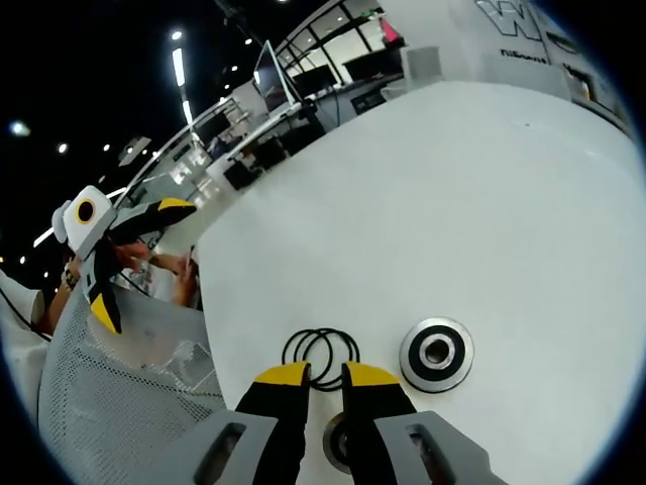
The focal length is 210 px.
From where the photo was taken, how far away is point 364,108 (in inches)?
63.88

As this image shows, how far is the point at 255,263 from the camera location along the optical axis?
0.849 feet

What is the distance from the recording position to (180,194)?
12.989ft

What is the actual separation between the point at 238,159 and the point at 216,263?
3768mm

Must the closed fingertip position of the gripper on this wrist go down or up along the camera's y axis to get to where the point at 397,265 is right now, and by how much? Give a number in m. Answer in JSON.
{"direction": "up", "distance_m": 0.055}

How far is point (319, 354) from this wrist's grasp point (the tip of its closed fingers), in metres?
0.022

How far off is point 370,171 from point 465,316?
0.235m

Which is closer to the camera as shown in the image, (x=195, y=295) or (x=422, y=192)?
(x=422, y=192)

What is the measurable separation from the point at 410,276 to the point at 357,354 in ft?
0.226

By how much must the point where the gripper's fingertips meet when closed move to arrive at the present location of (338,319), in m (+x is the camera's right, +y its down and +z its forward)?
(0.006, -0.014, 0.031)

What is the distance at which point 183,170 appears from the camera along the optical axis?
378.5cm

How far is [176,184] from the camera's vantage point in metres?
3.820

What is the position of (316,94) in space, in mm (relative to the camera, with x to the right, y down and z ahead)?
(-111, -1895, 1957)

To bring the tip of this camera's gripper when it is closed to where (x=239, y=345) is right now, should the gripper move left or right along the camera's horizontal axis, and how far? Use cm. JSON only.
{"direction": "left", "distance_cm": 8.8}

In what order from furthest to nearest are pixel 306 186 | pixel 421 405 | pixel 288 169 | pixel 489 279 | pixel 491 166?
pixel 288 169 → pixel 306 186 → pixel 491 166 → pixel 489 279 → pixel 421 405

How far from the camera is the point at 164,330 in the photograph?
0.194 m

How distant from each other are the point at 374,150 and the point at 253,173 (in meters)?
3.475

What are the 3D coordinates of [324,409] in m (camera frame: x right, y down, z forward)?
(-0.001, 0.100, 0.114)

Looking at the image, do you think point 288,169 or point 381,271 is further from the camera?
point 288,169

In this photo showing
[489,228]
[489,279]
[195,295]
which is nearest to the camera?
[489,279]

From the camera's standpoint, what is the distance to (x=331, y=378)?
128 mm

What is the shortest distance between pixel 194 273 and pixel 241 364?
0.524m

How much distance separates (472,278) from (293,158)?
510mm

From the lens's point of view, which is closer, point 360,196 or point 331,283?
point 331,283

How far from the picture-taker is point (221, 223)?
0.435 meters

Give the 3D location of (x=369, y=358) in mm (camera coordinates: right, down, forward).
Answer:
(29, 66, 127)

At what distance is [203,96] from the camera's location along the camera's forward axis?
300.6 cm
